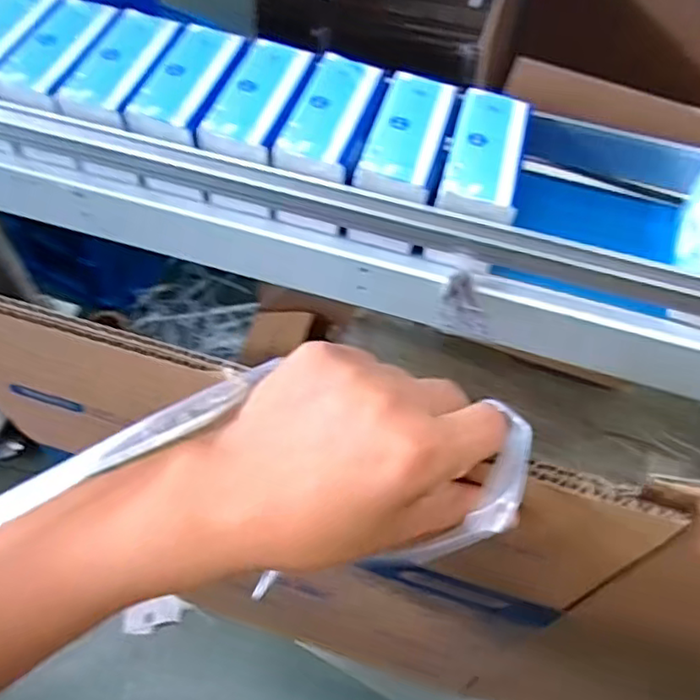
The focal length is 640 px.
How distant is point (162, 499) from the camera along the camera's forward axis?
8.92 inches

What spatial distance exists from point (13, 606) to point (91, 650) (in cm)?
107.4

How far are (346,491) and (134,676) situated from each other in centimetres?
116.9

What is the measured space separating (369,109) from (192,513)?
45.1 cm

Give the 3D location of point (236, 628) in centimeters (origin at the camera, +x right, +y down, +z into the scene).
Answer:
(-21.8, 53.4, 121.8)

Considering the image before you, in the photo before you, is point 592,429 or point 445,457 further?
point 592,429

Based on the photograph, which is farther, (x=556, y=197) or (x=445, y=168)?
(x=556, y=197)

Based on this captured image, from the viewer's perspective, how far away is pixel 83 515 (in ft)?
0.735

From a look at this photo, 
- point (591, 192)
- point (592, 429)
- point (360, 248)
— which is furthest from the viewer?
point (592, 429)

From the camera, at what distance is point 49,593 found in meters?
0.222

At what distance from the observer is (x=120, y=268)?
1.502 metres

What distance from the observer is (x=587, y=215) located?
0.672 meters

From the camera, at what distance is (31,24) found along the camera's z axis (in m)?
0.603

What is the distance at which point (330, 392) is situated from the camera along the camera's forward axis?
0.224 m

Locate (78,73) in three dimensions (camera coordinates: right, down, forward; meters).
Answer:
(-0.245, -0.250, 0.574)

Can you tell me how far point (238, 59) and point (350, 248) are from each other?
0.202m

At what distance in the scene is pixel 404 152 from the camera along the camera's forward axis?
54.1 cm

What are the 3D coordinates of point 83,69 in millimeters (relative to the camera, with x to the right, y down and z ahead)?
(-242, -254, 577)

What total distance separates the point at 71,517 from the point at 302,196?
16.75 inches

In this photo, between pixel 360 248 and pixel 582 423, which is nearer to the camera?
pixel 360 248

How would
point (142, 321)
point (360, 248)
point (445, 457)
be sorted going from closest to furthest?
point (445, 457) < point (360, 248) < point (142, 321)

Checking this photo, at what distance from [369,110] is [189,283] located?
1.081 meters

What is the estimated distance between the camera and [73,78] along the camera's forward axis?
0.568m
